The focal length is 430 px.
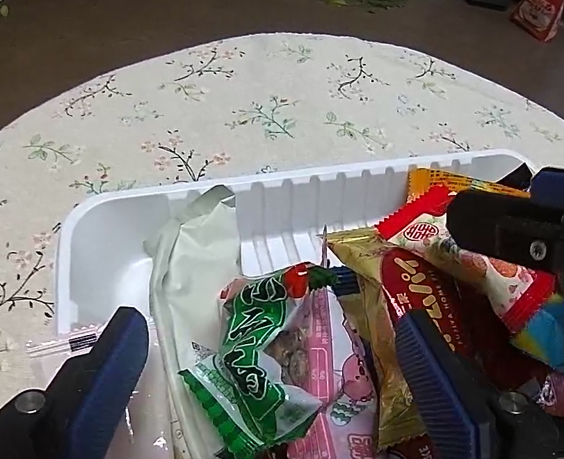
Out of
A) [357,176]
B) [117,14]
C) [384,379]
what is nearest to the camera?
[384,379]

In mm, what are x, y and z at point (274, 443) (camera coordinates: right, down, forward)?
(-2, 70, 129)

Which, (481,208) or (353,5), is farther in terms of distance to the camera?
(353,5)

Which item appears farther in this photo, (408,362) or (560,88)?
(560,88)

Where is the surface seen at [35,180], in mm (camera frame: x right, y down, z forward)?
(-153, -29, 235)

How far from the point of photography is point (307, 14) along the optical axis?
1456mm

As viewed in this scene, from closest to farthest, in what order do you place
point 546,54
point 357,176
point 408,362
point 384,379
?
point 408,362 → point 384,379 → point 357,176 → point 546,54

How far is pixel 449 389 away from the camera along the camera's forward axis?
0.079m

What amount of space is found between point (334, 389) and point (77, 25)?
5.093ft

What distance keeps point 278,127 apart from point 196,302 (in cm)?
15.9

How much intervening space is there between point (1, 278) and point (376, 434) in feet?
0.635

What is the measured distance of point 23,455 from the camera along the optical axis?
55 mm

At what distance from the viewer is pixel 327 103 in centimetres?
31.1

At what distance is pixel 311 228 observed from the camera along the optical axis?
239 millimetres

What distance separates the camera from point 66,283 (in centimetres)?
16.9

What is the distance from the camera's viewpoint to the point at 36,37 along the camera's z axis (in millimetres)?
1208

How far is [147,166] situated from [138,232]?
2.37 inches

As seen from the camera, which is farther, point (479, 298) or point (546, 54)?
point (546, 54)

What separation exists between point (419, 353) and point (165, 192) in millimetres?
143

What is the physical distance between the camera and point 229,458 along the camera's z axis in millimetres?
128

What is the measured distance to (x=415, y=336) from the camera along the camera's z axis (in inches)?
3.95

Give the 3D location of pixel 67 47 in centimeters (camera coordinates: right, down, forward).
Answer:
(-69.0, -57.5, 116.8)

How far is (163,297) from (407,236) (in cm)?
9.9
